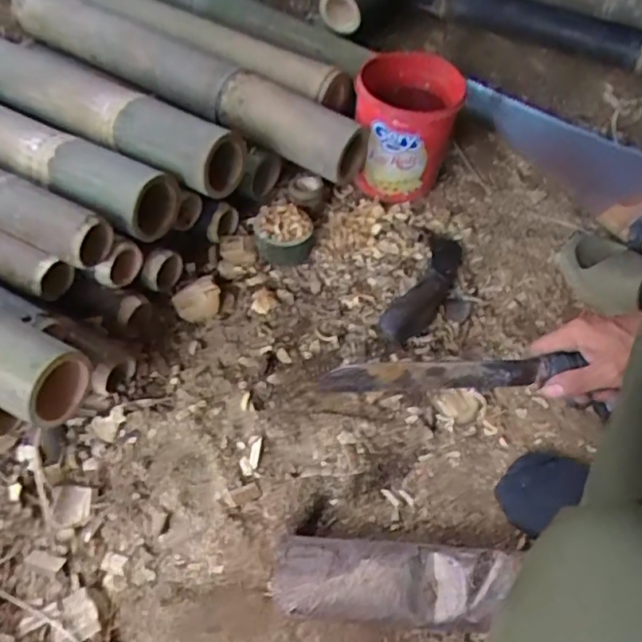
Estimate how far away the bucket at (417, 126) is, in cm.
90.5
